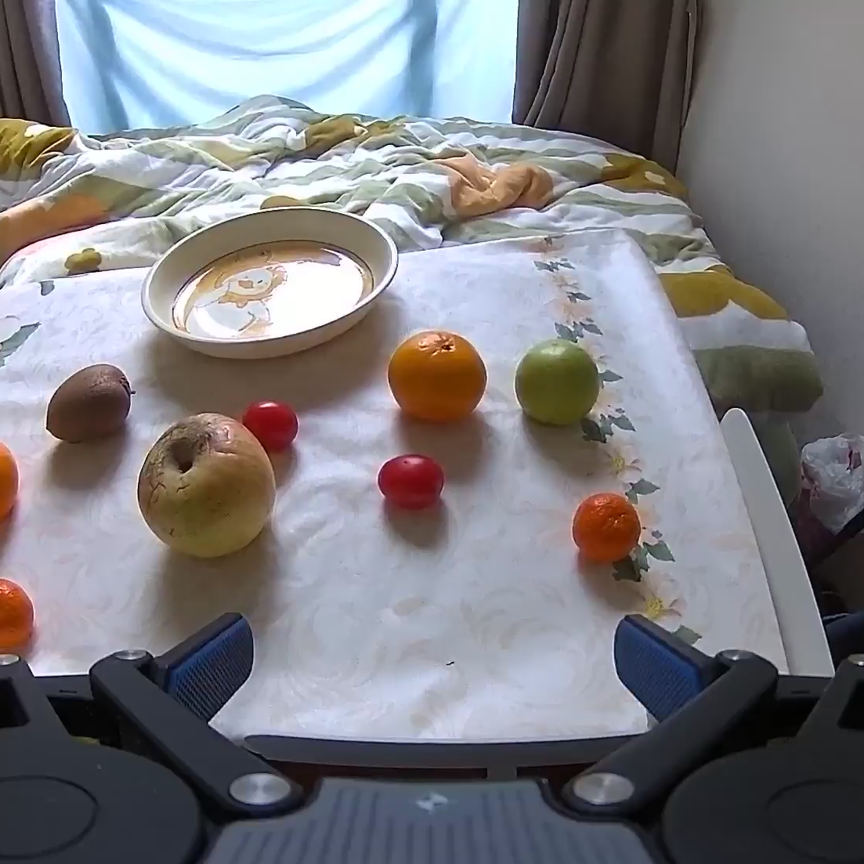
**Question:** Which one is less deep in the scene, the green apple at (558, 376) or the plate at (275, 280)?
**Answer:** That's the green apple.

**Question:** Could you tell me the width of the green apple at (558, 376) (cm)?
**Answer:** Probably around 5.0 cm.

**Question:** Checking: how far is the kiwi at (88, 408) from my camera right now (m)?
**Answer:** Somewhere near 0.316 m.

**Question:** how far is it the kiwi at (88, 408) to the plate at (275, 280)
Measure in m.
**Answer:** My estimate is 0.190 m.

